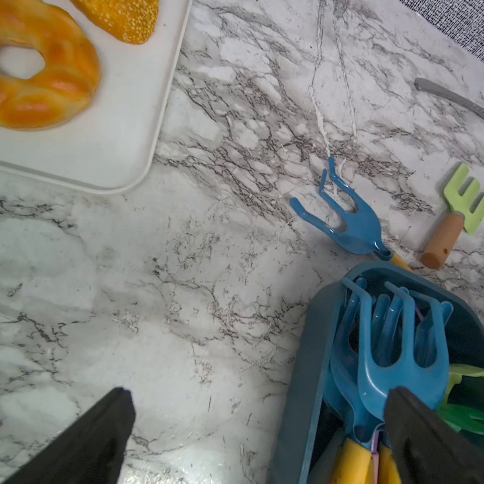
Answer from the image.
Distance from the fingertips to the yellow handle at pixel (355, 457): 13.1 centimetres.
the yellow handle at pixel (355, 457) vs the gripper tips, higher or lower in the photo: Lower.
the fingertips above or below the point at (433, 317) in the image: Below.
